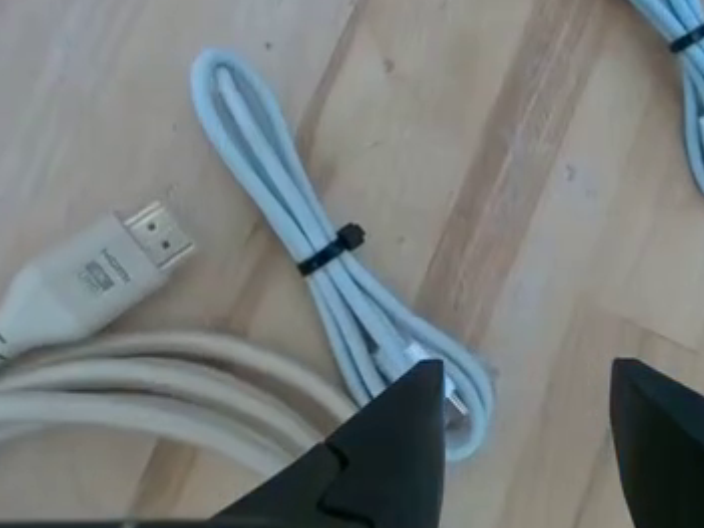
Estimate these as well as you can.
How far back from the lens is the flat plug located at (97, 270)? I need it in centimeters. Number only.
16
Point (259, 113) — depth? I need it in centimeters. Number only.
17
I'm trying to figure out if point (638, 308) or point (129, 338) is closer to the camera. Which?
point (129, 338)
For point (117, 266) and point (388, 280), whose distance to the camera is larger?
point (388, 280)
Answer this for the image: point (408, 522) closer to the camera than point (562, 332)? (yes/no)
Yes.
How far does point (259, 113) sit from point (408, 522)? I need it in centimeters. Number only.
12
